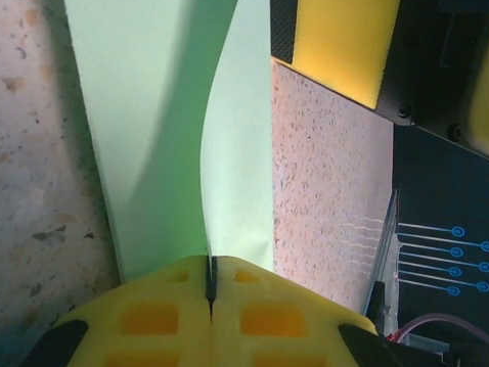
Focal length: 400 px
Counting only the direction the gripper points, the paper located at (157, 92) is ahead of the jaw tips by 16 millimeters.
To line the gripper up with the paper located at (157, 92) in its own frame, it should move 13 millimeters to the left and 40 millimeters up.
